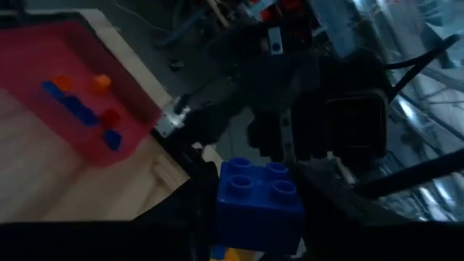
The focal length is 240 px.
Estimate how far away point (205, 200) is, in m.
0.074
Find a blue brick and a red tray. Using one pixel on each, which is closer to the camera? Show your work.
Blue brick: at (259, 211), depth ~ 7.9 cm
Red tray: at (51, 50), depth ~ 45.6 cm
Comparison: 7.9 < 45.6
Closer to the camera: blue brick
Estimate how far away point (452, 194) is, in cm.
337.7
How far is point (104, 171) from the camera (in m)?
0.435
